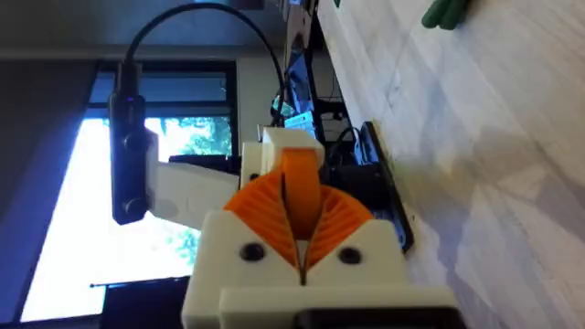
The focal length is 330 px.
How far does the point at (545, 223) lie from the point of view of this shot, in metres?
about 0.224 m
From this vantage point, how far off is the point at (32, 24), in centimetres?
about 312.6 cm
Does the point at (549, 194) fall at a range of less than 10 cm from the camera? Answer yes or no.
no
